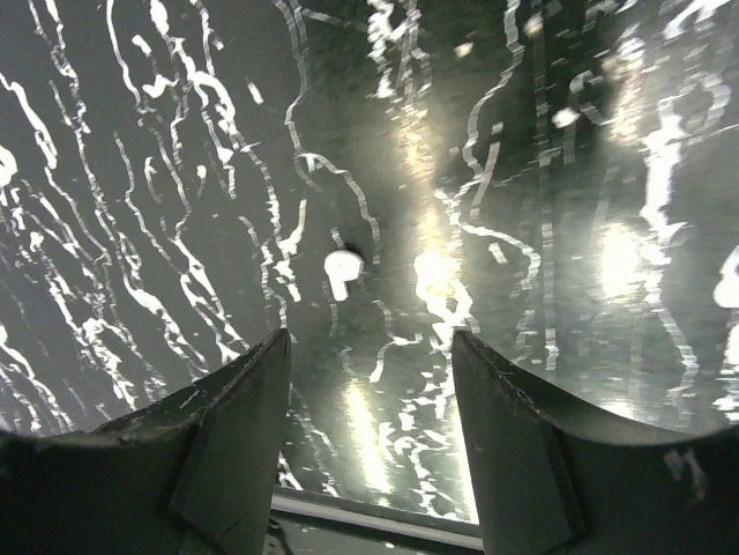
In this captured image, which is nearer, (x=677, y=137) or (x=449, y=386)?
(x=677, y=137)

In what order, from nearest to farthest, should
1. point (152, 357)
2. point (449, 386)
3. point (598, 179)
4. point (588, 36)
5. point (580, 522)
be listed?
point (580, 522), point (588, 36), point (598, 179), point (449, 386), point (152, 357)

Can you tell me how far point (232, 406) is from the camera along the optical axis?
0.092 m

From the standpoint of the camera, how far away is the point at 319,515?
1.222 ft

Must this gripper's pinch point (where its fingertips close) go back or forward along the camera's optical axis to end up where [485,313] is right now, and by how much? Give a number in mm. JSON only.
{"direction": "forward", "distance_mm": 81}

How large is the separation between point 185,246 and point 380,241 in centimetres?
13.3

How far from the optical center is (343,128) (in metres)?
0.213

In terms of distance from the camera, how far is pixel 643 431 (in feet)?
0.233

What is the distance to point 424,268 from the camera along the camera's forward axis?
0.758 ft

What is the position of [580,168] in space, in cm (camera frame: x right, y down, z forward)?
(8.4, -4.7, 18.4)

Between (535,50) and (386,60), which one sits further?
(386,60)

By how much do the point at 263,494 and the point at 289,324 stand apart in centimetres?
17.2

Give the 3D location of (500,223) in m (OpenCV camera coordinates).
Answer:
(0.058, -0.027, 0.206)

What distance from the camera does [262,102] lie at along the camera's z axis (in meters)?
0.221

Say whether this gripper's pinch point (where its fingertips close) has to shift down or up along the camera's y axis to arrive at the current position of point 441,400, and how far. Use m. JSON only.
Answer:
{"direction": "down", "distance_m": 0.050}

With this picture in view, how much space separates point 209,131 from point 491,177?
14.9 cm

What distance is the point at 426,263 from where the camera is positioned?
229 millimetres

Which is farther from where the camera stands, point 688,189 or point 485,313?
point 485,313

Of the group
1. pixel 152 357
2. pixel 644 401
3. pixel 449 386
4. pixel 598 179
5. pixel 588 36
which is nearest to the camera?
pixel 588 36

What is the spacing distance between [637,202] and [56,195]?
1.151 feet

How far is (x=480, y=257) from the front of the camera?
0.712ft

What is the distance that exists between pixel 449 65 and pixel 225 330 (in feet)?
0.713

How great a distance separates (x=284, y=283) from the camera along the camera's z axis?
27.0cm

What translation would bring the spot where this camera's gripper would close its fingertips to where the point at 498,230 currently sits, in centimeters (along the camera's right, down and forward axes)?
(5.9, -4.3, 5.9)

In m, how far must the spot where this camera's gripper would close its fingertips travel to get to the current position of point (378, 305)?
0.103

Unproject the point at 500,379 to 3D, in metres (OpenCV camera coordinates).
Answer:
(0.028, 0.021, 0.099)

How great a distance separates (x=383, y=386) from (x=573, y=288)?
12.7 cm
